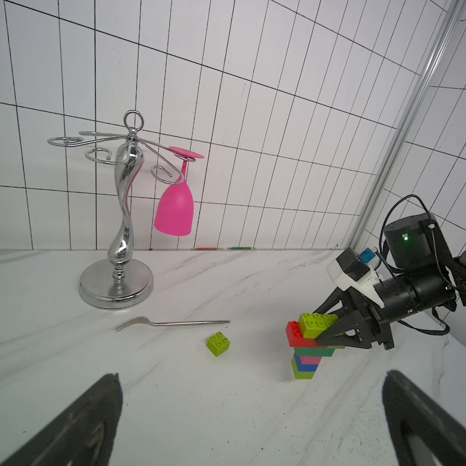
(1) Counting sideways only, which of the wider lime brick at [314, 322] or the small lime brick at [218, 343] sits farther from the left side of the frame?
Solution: The wider lime brick.
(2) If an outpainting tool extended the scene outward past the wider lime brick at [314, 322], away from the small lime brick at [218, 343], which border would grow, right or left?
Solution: Right.
